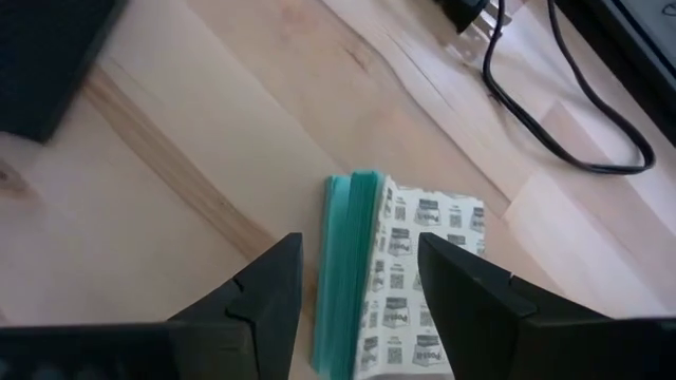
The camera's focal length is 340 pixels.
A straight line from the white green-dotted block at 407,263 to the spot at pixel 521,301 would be 3 inches long.
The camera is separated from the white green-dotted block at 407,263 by 6 inches.
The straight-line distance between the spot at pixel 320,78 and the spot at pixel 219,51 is 2 inches.
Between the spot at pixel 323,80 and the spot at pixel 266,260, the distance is 4 inches.
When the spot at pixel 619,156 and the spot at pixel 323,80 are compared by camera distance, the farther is the spot at pixel 619,156.
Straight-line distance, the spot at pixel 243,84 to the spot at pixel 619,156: 9 inches.
